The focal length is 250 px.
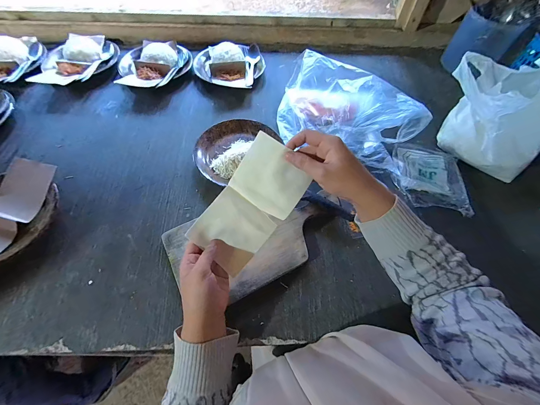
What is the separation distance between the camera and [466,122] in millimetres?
522

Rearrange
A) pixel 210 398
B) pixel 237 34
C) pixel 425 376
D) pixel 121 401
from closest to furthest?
pixel 425 376 < pixel 210 398 < pixel 237 34 < pixel 121 401

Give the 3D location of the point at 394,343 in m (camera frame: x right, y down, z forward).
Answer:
(0.137, 0.155, 0.275)

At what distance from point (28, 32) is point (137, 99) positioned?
0.438m

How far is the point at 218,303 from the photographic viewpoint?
33.4cm

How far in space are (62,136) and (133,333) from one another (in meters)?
0.481

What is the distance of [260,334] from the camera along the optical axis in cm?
37.3

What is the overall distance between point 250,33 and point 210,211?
2.161 ft

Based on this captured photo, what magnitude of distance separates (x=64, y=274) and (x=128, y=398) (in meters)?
1.034

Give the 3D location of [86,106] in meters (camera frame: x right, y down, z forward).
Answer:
(-0.449, -0.234, 0.613)

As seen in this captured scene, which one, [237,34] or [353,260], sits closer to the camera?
[353,260]

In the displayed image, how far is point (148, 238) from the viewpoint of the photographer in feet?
1.445

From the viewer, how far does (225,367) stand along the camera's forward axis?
33.8 cm

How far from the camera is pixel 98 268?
411 millimetres

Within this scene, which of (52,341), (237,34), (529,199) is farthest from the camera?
(237,34)

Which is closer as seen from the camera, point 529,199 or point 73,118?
point 529,199

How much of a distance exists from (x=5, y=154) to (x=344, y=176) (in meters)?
0.676

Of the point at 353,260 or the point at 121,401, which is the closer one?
the point at 353,260

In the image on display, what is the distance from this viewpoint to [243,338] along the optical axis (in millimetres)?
367

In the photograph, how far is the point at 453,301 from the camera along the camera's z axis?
0.303 metres

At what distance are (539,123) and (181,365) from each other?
704mm

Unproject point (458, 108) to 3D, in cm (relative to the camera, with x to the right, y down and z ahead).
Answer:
(41.2, -20.5, 54.7)

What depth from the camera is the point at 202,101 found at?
62.8 cm
